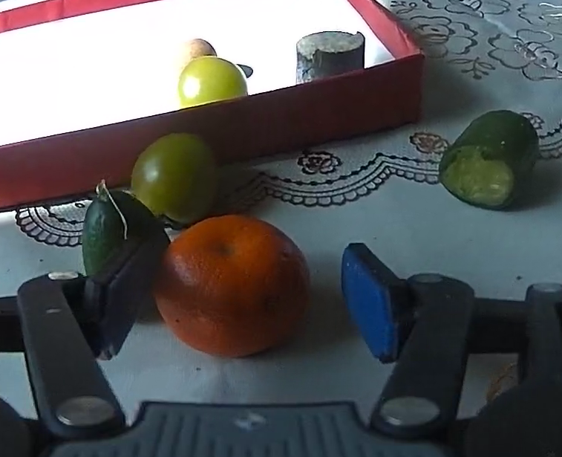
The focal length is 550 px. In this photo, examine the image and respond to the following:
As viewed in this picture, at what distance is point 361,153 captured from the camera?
9.45 inches

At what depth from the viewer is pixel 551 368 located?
0.073 m

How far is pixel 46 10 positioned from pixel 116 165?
7.63 inches

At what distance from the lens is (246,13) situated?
0.359 m

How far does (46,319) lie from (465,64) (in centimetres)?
27.6

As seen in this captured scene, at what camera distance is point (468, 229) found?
19.9 centimetres

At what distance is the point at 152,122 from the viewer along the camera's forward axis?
212 mm

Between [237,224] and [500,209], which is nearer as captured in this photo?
[237,224]

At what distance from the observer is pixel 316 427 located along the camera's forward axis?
63mm

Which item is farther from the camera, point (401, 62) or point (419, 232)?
point (401, 62)

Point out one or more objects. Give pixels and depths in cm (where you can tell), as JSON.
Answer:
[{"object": "round green fruit", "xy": [174, 176], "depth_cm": 19.6}, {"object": "brown fruit", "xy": [197, 49]}, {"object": "yellow-green fruit", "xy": [212, 82], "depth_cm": 24.1}, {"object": "dark green fruit", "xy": [115, 235]}, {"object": "large orange", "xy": [232, 284], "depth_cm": 14.6}, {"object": "red tray", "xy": [115, 161], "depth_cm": 22.0}]

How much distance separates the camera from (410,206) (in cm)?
21.2

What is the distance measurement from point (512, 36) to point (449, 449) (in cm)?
32.9

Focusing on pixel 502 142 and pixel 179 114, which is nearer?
pixel 502 142

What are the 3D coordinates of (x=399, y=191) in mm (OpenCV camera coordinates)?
(48, -14, 219)

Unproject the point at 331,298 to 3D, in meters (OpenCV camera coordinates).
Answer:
(0.016, 0.023, 0.180)

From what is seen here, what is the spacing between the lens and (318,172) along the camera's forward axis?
0.763 feet

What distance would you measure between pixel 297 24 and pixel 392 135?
13.7 cm
